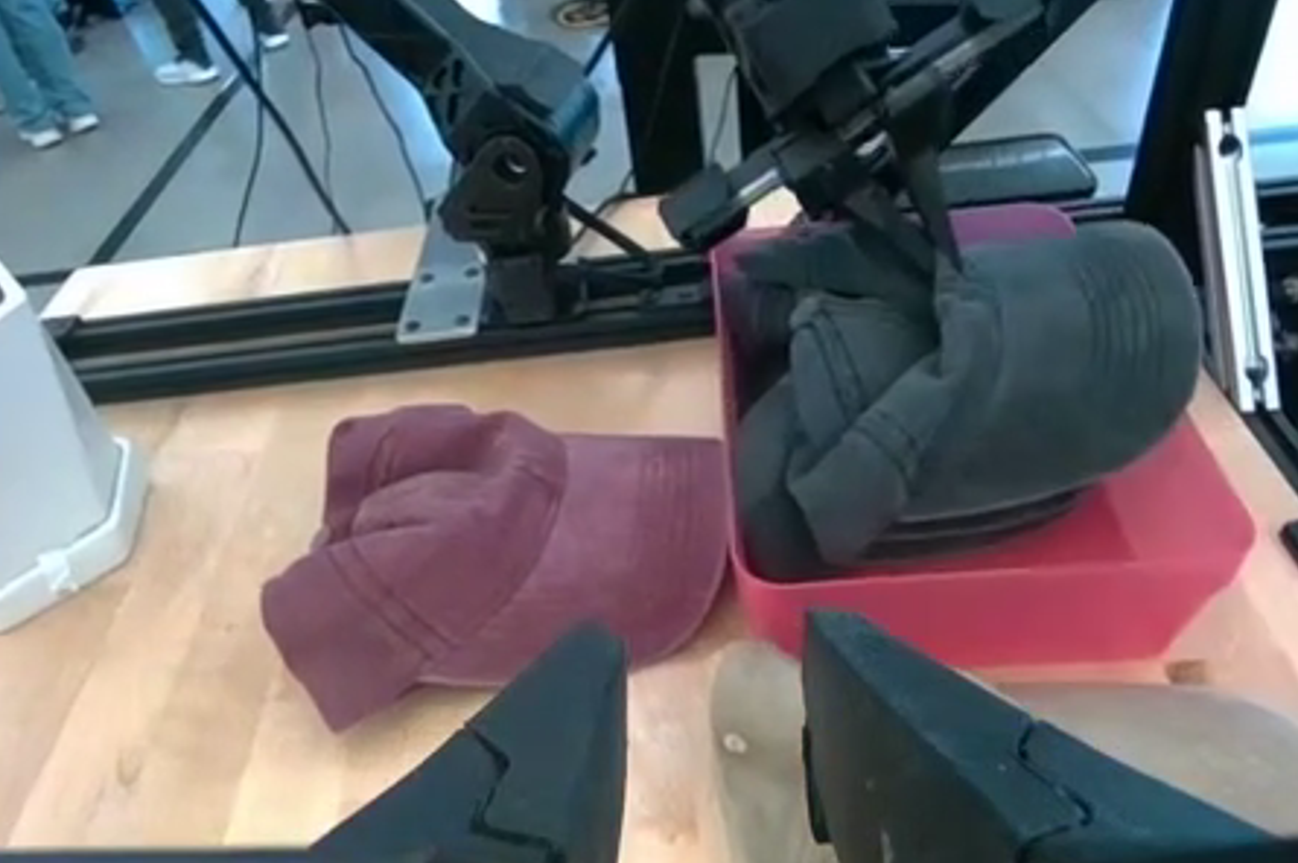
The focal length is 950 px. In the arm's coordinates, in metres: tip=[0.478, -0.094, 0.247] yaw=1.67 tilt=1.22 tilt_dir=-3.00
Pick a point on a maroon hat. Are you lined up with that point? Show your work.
Maroon hat: pixel (508, 532)
Where the gripper would land if lowered vertically: below the image
Offset right in the image ~ -0.081 m
Offset up in the image ~ 0.225 m
Image right, in the arm's axes = (cos(yaw), sin(yaw)) = (cos(1.67), sin(1.67)) = (-0.099, 0.995)
Image up, in the arm's axes = (-sin(yaw), cos(yaw)) = (-0.995, -0.099)
Move = offset right * image right + offset up * image up = -0.081 * (-0.099, 0.995) + 0.225 * (-0.995, -0.099) = (-0.216, -0.103) m
Target = tip + move = (0.478, -0.094) + (-0.216, -0.103) = (0.262, -0.197) m
Distance to move = sqrt((-0.216)**2 + (-0.103)**2) = 0.239 m
Lined up (within 0.02 m)? 0.239 >= 0.02, so no
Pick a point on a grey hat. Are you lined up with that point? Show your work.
Grey hat: pixel (975, 389)
Where the gripper would land if lowered vertically: below the image
Offset right in the image ~ 0.116 m
Offset up in the image ~ 0.239 m
Image right, in the arm's axes = (cos(yaw), sin(yaw)) = (cos(1.67), sin(1.67)) = (-0.099, 0.995)
Image up, in the arm's axes = (-sin(yaw), cos(yaw)) = (-0.995, -0.099)
Move = offset right * image right + offset up * image up = 0.116 * (-0.099, 0.995) + 0.239 * (-0.995, -0.099) = (-0.249, 0.092) m
Target = tip + move = (0.478, -0.094) + (-0.249, 0.092) = (0.229, -0.002) m
Distance to move = sqrt((-0.249)**2 + 0.092**2) = 0.265 m
Lined up (within 0.02 m)? 0.265 >= 0.02, so no
